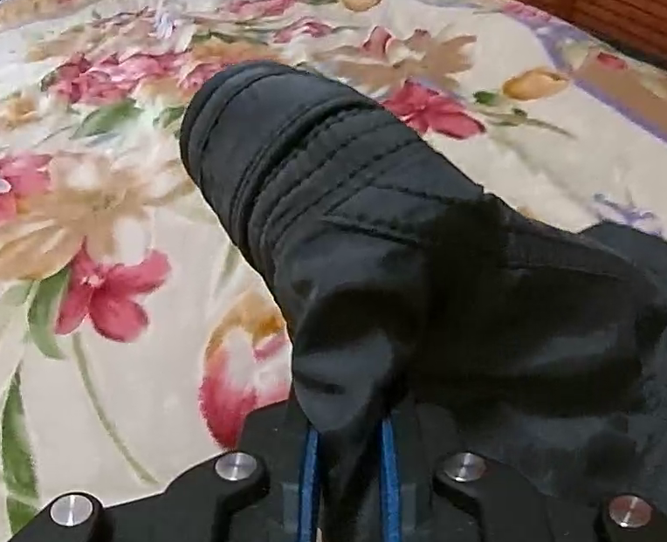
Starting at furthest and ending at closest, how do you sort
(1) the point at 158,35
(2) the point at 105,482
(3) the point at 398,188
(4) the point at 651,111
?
(1) the point at 158,35 > (4) the point at 651,111 > (2) the point at 105,482 > (3) the point at 398,188

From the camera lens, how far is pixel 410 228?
113 millimetres

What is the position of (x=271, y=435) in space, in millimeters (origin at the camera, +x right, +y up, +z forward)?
(-11, -30, 94)

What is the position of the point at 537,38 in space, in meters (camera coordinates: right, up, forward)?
(0.275, 0.311, 0.648)

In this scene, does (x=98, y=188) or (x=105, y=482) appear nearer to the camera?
(x=105, y=482)

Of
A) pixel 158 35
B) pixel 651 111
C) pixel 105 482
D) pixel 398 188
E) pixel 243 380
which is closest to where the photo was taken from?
pixel 398 188

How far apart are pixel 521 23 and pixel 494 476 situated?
29.49 inches

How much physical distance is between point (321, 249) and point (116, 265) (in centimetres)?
31.1

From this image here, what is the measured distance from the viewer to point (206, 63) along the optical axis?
0.699 metres

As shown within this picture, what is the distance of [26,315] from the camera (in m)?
0.340

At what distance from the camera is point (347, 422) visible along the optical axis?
0.320ft

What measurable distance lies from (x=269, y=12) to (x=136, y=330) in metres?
0.754

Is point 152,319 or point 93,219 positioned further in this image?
point 93,219

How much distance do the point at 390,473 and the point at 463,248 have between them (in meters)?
0.057

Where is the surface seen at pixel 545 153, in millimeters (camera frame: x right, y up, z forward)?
(205, 113, 490)

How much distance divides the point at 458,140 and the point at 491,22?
320 millimetres

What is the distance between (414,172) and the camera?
12.0cm

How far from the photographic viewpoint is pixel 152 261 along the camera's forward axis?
0.385m

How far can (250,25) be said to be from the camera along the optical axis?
2.765ft

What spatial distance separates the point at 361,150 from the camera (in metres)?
0.122

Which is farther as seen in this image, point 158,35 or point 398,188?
point 158,35

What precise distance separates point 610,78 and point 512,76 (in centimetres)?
12.6

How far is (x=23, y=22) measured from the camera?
0.941 metres
